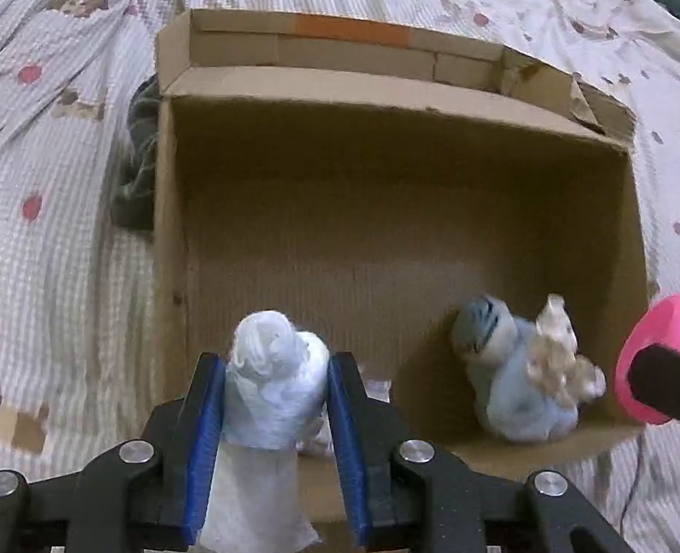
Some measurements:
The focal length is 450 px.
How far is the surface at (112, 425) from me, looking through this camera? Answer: ~23.8 centimeters
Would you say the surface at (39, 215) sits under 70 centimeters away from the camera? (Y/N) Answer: Y
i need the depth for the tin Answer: There isn't a tin in this view.
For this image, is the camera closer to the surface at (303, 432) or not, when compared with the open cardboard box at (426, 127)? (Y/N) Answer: Y
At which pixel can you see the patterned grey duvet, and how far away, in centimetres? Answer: (22, 127), 32.0 centimeters
